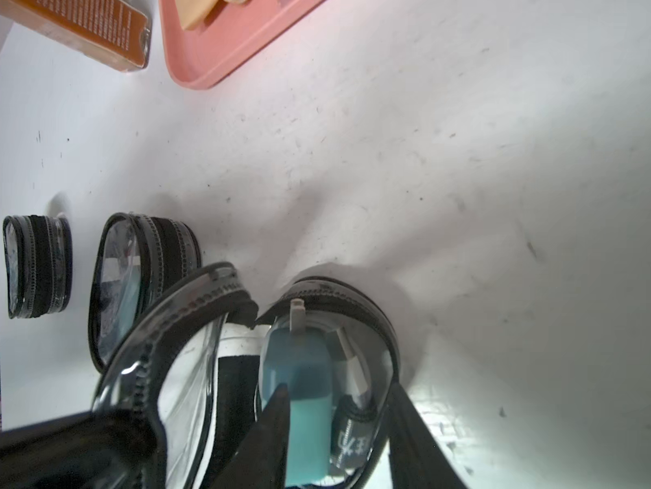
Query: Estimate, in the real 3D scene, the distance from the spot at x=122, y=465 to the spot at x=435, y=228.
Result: 12.5 centimetres
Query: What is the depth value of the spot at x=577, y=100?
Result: 9.0 centimetres
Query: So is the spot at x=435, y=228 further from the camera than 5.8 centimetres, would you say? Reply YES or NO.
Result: YES
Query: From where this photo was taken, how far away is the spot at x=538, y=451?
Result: 9.7 centimetres
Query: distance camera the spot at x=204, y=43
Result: 19.3 centimetres
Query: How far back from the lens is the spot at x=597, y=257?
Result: 8.8 centimetres
